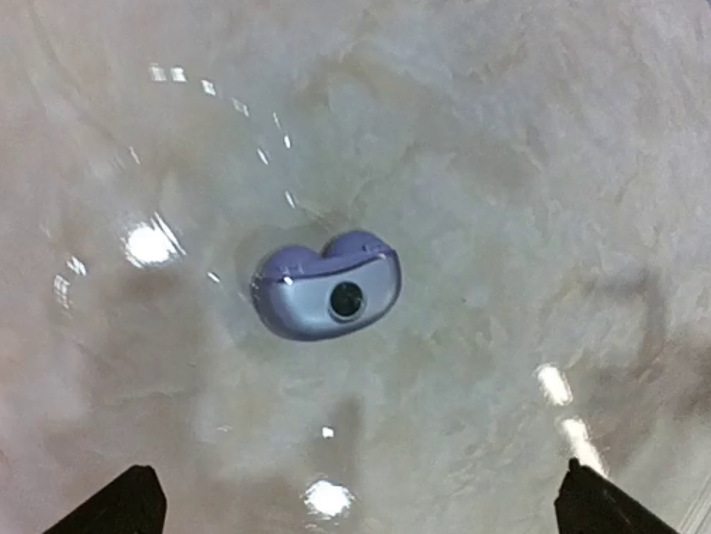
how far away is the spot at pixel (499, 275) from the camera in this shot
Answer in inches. 10 in from the camera.
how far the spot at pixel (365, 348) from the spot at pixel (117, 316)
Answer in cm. It comes to 11 cm.
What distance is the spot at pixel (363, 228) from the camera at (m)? Depth: 0.23 m.
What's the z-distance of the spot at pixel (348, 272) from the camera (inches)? Around 8 in.
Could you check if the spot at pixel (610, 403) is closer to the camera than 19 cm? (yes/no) no
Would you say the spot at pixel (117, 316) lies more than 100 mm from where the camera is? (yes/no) yes
